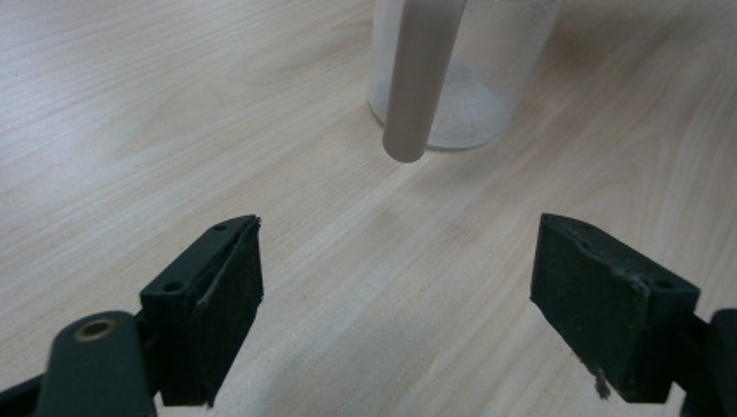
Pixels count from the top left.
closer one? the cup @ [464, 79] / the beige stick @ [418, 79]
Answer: The beige stick.
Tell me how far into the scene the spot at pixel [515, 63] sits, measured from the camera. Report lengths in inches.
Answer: 6.2 inches.
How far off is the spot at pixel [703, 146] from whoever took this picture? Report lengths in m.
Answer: 0.209 meters.
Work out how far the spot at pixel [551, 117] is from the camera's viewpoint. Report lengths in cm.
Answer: 21.6 centimeters.
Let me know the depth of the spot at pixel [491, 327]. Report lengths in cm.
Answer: 13.7 centimeters.
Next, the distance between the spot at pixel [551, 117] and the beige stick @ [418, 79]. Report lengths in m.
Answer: 0.127 meters.
